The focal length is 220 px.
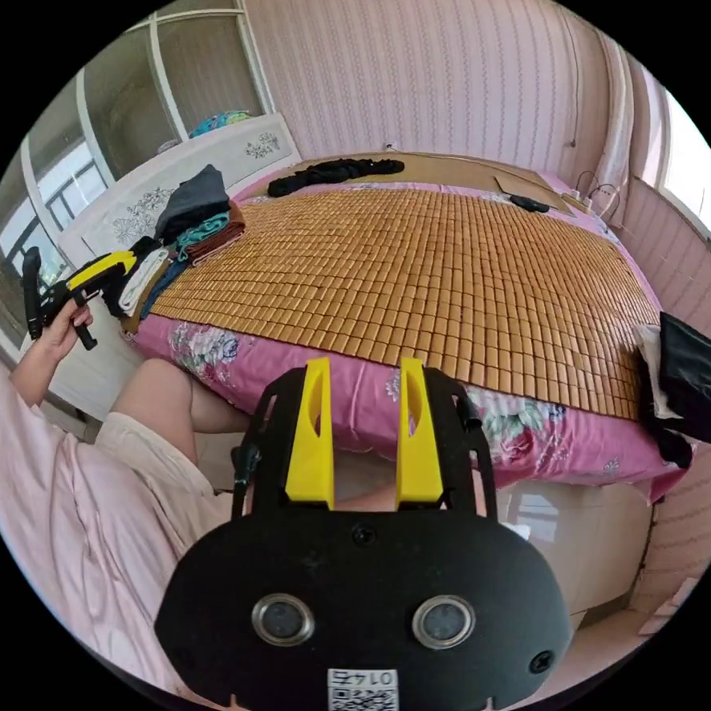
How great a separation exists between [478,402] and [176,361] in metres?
0.68

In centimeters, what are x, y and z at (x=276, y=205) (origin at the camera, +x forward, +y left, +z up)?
(86.8, 36.9, 69.0)

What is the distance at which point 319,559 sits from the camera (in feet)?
0.12

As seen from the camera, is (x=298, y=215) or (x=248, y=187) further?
(x=248, y=187)

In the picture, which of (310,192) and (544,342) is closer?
(544,342)

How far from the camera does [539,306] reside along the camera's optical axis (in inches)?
14.03

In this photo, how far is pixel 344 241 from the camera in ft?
1.87

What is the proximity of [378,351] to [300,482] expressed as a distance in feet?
1.01

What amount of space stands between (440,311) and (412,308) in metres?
0.05

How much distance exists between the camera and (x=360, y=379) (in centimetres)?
34.2

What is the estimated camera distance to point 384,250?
0.52m

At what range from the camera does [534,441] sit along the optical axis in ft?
0.82

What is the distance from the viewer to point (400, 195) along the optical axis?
719 millimetres

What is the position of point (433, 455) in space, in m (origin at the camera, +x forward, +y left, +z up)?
(0.067, -0.026, -0.033)

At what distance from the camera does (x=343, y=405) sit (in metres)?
0.34

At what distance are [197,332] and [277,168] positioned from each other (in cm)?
159.1

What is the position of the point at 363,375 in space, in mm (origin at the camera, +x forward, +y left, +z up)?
(345, -12, -30)

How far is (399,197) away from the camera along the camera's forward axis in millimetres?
706

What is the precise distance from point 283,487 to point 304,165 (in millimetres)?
1906

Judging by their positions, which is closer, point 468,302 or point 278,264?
point 468,302

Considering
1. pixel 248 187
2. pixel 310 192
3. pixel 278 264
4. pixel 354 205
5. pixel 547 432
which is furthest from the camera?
pixel 248 187

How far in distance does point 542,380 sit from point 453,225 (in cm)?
49.5

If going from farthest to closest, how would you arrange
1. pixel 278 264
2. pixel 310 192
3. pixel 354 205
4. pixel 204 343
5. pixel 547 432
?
pixel 310 192 > pixel 354 205 > pixel 278 264 > pixel 204 343 > pixel 547 432
